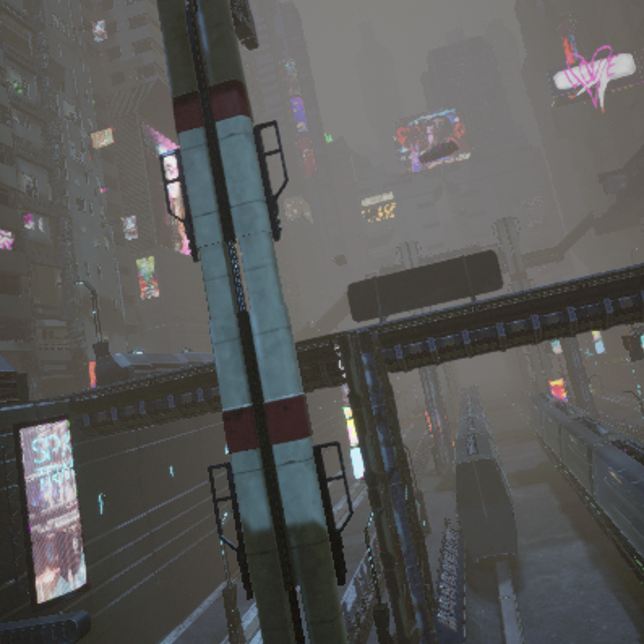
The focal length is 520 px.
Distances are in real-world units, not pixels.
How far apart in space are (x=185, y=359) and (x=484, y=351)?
2157 centimetres

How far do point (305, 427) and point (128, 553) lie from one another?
16.6m

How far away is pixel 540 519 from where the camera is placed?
3280 centimetres

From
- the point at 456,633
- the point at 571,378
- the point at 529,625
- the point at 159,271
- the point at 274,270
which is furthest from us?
the point at 159,271

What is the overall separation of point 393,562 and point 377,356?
7.83m

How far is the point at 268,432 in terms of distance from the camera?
45.3 ft

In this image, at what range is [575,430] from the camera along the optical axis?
31588 millimetres

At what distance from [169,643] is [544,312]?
2303cm

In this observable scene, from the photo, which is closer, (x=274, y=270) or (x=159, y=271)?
(x=274, y=270)

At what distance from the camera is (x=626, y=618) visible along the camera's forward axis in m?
20.1

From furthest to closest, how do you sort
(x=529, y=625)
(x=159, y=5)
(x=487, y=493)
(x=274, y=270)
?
(x=487, y=493)
(x=529, y=625)
(x=159, y=5)
(x=274, y=270)

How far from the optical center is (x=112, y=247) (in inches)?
1993

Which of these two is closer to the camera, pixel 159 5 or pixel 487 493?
pixel 159 5

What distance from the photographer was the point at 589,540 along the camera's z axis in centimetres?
2787

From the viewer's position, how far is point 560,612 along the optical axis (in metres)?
21.8

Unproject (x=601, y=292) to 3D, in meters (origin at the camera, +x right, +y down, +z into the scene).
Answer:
(10.38, -1.11, 18.19)

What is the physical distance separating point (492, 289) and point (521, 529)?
54.7 ft

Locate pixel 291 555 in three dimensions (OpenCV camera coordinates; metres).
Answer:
(-0.68, 5.81, 13.63)

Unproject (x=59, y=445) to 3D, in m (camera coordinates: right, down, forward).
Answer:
(-10.79, 5.03, 23.43)

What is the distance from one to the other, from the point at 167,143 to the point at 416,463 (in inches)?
1892

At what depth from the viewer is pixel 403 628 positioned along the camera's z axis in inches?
780

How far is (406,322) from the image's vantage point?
863 inches
